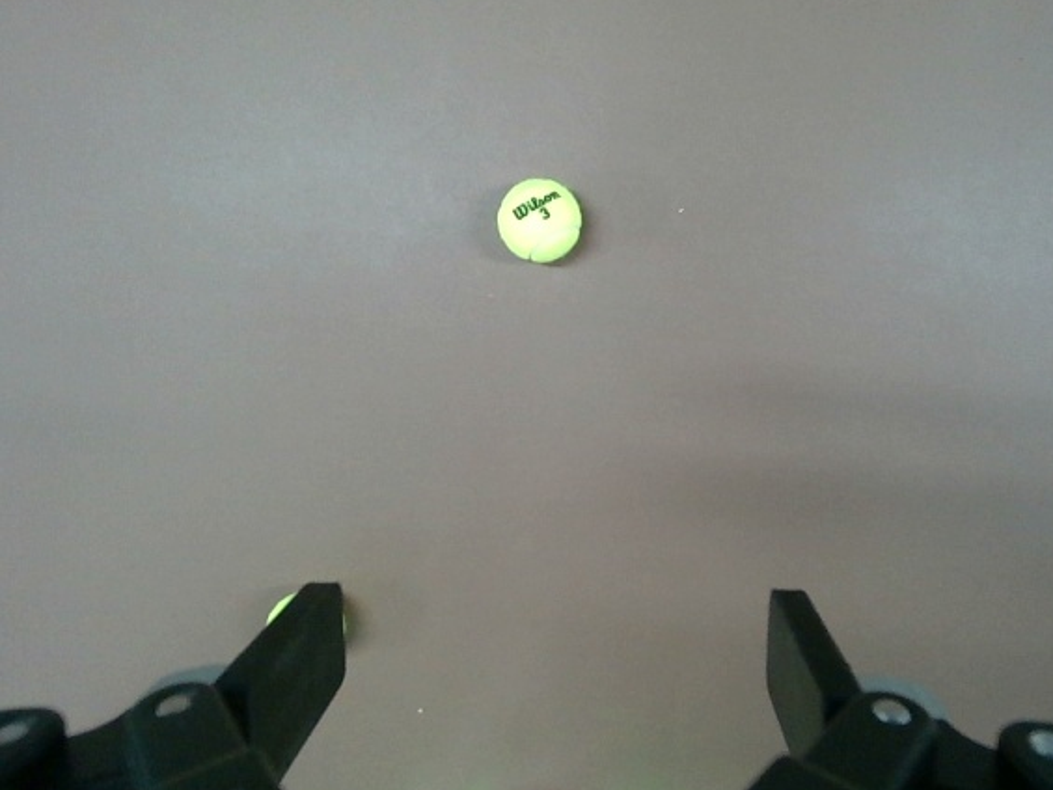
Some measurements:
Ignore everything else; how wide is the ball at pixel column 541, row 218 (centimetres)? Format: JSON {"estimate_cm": 6.7}
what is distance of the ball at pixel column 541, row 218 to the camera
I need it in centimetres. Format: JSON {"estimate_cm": 57.8}
